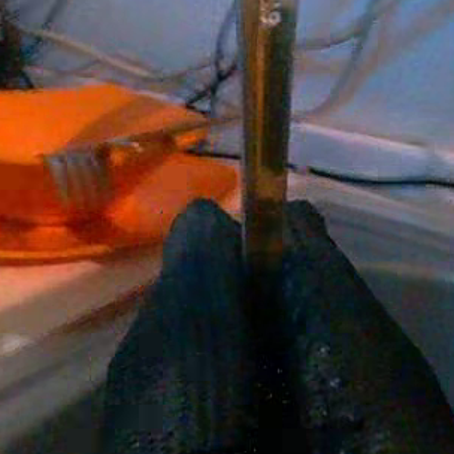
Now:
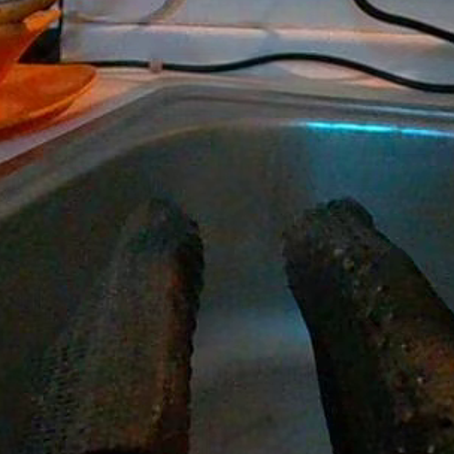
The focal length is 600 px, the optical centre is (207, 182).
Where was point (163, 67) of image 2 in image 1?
[310, 172]
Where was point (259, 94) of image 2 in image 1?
[411, 230]
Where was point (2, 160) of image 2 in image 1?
[131, 284]
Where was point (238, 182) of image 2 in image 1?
hidden
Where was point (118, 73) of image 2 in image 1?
hidden
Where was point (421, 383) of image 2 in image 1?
on the gripper
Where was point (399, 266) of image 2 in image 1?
on the gripper
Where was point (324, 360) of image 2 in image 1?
on the gripper
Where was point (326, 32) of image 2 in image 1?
out of view
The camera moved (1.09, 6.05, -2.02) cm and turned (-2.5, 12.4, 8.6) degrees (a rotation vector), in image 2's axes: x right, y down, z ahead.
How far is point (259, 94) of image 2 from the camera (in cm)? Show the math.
Same point in image 1: (411, 230)
Lens distortion: small
Corrected for the turn = (411, 230) rotated by (2.5, -12.4, -8.6) degrees = (277, 182)
Parallax in y = 182 − 94 = 88 px
Pixels from centre = 182 − 182 = 0 px
Depth = (focal length × move down − pixels from centre × move ahead) ÷ parallax = (600 × 6.05 − 0 × (-2.02)) ÷ 88 = (3630 − 0) ÷ 88 = 3630 ÷ 88 = 41.2 cm
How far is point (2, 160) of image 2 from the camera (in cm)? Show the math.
Same point in image 1: (131, 284)
Lens distortion: small
Corrected for the turn = (131, 284) rotated by (2.5, -12.4, -8.6) degrees = (10, 282)
Parallax in y = 282 − 160 = 122 px
Pixels from centre = 282 − 182 = 100 px
Depth = (focal length × move down − pixels from centre × move ahead) ÷ parallax = (600 × 6.05 − 100 × (-2.02)) ÷ 122 = (3630 − (-202)) ÷ 122 = 3832 ÷ 122 = 31.4 cm
